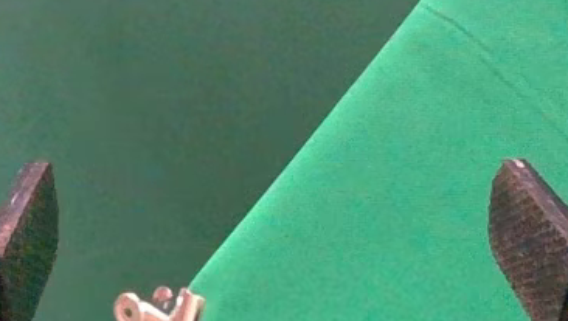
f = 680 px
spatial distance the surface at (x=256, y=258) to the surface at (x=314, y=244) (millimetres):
42
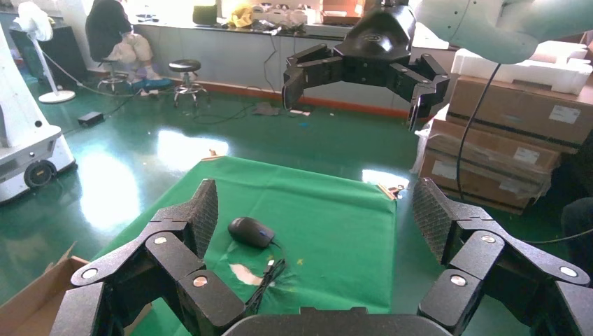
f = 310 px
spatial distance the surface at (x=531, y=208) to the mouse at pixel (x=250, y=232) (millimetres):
2226
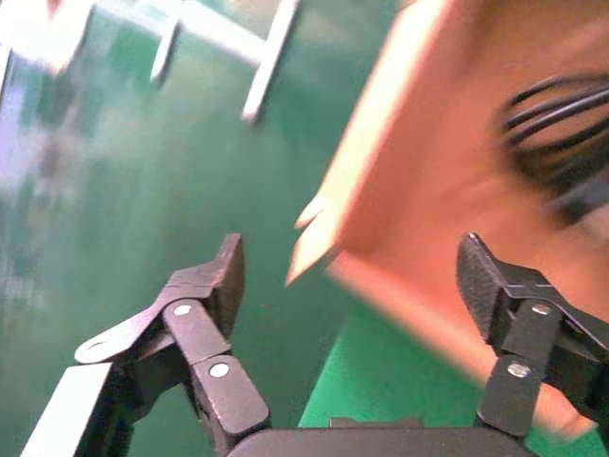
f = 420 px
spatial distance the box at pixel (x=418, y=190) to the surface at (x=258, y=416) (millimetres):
262
